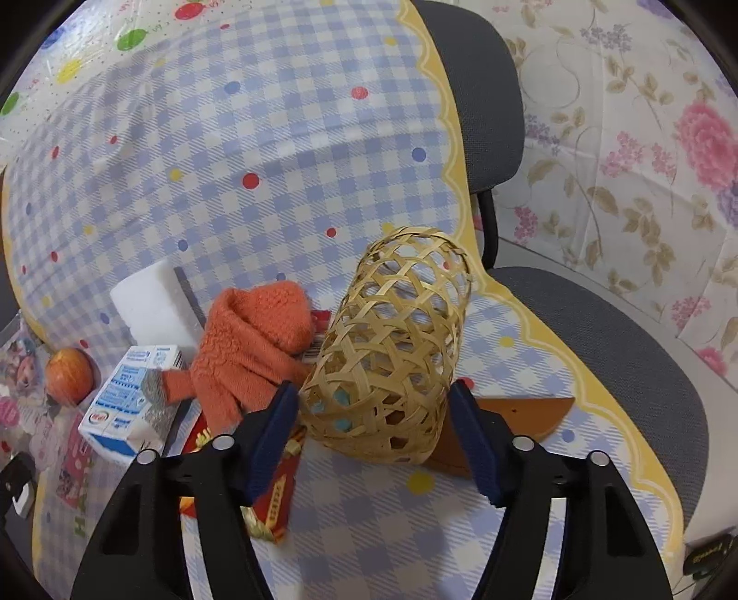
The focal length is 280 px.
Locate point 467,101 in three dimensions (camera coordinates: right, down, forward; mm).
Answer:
(99, -221, 221)

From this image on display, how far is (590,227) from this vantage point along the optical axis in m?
0.304

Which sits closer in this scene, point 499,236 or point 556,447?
point 556,447

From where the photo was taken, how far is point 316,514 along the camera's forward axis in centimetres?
12.3

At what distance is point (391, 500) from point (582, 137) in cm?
44.6

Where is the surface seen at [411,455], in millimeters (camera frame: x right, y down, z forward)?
(18, 64, 117)

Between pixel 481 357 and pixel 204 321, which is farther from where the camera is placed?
pixel 204 321

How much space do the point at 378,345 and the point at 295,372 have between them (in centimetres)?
8.2

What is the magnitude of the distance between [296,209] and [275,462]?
21.6 cm

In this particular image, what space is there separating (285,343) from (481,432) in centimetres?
14.8

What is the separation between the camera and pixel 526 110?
0.287 metres

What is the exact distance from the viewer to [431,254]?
0.176 meters

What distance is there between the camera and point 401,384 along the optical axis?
110mm

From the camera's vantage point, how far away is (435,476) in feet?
0.452

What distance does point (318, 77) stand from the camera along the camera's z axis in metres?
0.187

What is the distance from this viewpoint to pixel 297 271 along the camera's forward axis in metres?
0.268

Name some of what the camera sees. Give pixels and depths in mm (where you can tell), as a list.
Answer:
- woven bamboo basket (392, 351): 117 mm
- brown board (520, 415): 140 mm
- white foam block (152, 299): 194 mm
- carton (128, 401)
